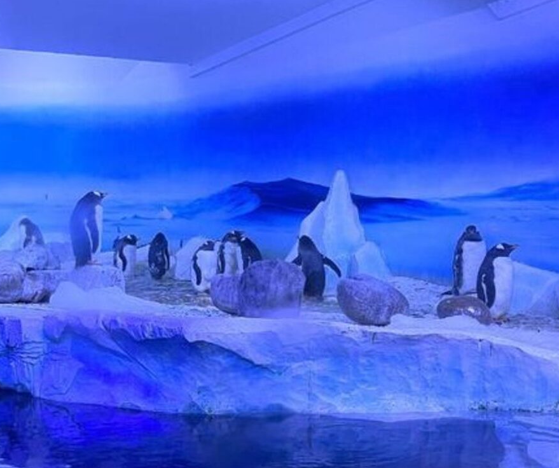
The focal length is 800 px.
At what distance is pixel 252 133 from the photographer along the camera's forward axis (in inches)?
275

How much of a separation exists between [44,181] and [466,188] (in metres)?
4.55

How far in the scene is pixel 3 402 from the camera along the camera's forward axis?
551 centimetres

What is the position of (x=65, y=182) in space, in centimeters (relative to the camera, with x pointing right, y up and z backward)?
(-216, 52, -811)

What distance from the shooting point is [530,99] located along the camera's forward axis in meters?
5.01

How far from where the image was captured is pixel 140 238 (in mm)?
7915

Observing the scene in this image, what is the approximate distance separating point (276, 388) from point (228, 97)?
3.22m

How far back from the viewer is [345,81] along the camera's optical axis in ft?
20.3

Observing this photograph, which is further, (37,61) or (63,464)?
(37,61)

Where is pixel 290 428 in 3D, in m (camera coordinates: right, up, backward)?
(0.07, -1.10, -4.55)

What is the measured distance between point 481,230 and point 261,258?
2.17 meters

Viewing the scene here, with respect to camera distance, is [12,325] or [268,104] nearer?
[12,325]

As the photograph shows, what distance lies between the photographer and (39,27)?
6.60 m

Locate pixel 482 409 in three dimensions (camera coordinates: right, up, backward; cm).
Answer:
(115, -99, -454)

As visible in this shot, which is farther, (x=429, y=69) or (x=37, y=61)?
(x=37, y=61)

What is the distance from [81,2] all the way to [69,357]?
8.56 ft

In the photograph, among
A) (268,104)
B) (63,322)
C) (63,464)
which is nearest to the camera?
(63,464)

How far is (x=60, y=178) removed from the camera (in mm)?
8118

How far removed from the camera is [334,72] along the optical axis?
6.27 meters

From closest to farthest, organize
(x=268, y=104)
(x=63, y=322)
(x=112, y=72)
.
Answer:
(x=63, y=322) → (x=268, y=104) → (x=112, y=72)

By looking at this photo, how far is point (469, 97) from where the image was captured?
5.38 meters

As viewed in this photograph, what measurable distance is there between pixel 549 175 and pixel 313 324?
67.7 inches

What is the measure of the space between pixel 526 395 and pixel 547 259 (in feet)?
3.21
